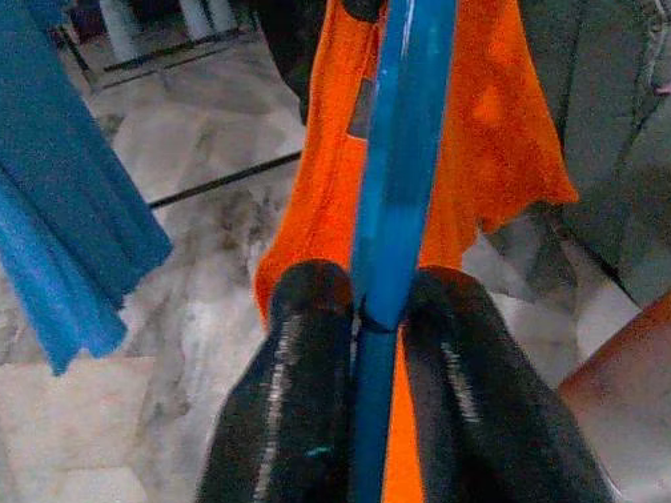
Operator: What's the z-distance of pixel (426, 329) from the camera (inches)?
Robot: 3.3
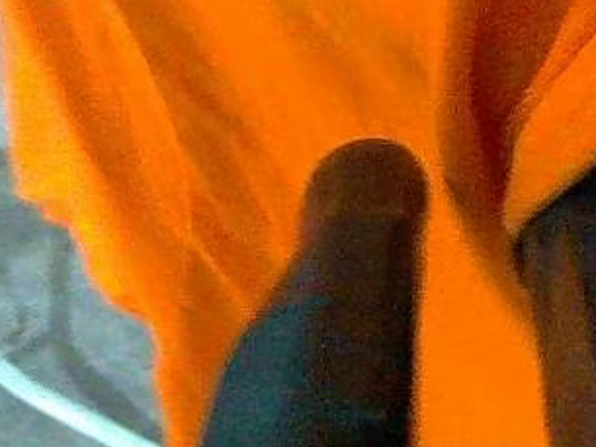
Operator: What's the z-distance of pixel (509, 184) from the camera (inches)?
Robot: 3.2
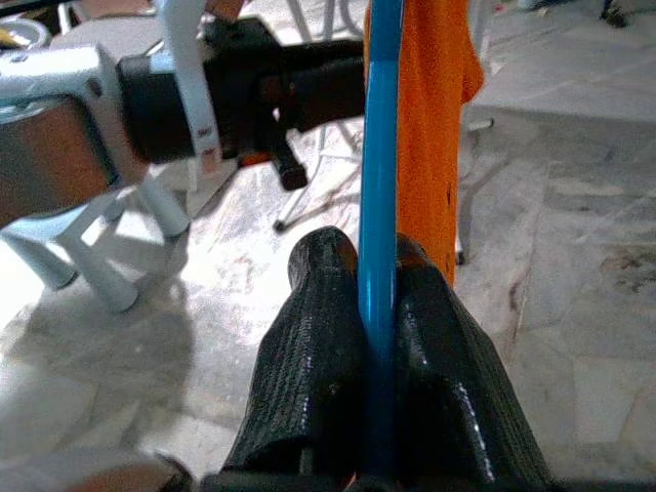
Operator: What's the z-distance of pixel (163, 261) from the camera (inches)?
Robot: 44.5
